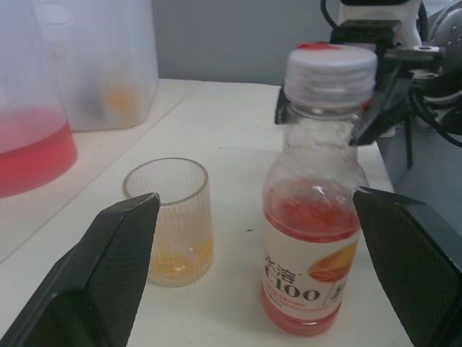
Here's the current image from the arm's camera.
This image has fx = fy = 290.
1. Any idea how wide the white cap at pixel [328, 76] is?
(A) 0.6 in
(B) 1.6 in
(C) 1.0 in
B
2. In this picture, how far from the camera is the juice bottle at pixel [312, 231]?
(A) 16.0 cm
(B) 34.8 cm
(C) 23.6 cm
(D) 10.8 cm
A
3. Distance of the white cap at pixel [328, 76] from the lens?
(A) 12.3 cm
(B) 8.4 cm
A
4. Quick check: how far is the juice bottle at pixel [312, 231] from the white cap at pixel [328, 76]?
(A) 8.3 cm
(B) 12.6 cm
A
